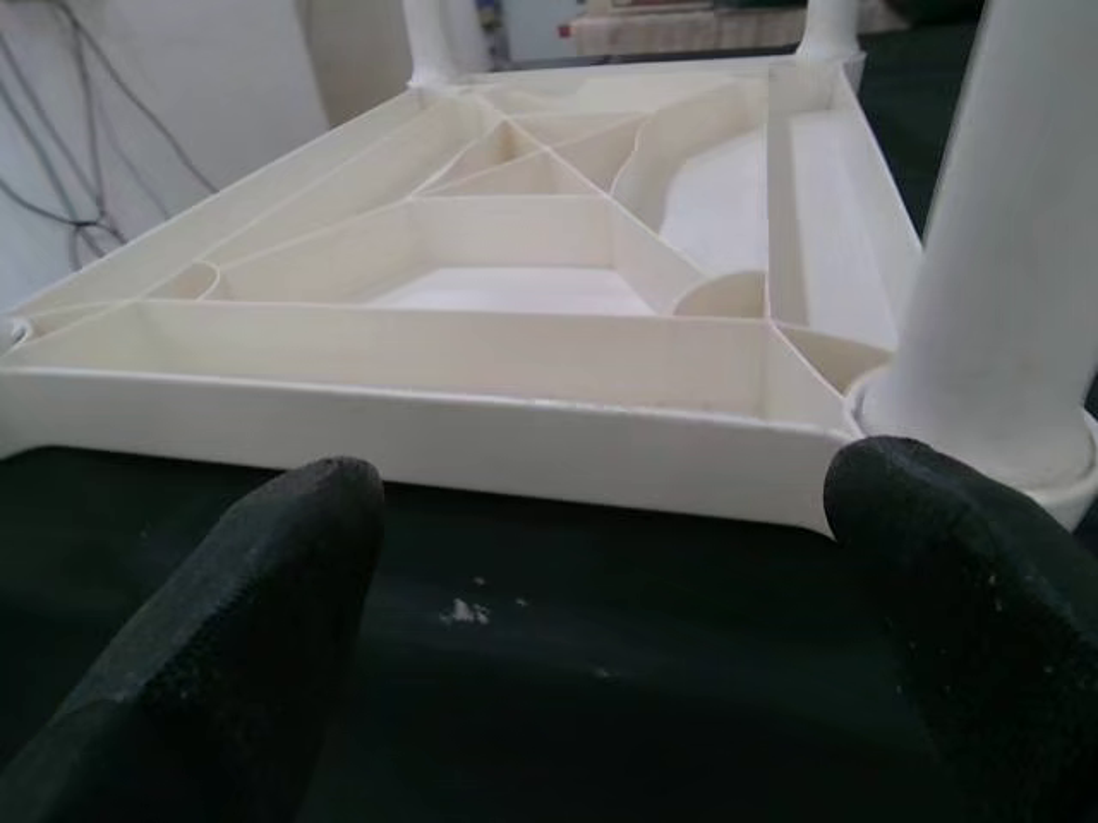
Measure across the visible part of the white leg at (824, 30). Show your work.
Physical span ~ 3.5 cm
Opposite edges: (805, 30), (856, 30)
Apparent span = 856 - 805 = 51 px
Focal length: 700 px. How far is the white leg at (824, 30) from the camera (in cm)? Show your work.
Distance from the camera = focal length * physical span / apparent span = 700 * 3.5 / 51 = 48.0 cm
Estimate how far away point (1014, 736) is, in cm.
6.4
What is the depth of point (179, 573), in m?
0.067
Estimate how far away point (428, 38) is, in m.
0.575
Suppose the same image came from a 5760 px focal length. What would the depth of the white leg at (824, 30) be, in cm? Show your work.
Distance from the camera = focal length * physical span / apparent span = 5760 * 3.5 / 51 = 395.3 cm
